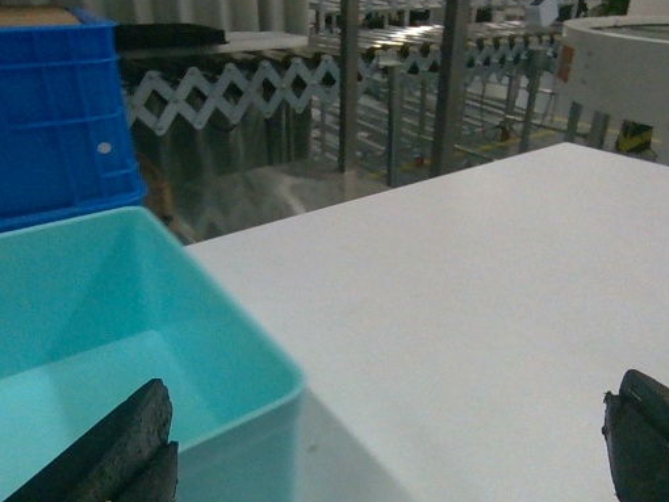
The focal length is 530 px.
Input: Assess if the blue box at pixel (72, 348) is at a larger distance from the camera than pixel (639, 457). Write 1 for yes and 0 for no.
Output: 1
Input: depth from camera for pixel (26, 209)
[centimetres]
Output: 54.0 cm
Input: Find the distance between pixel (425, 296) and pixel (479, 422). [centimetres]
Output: 16.6 cm
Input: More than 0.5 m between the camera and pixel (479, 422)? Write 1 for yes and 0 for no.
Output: 0
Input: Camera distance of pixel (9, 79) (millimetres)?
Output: 490 mm
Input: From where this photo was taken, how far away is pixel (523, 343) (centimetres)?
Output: 41.8 cm
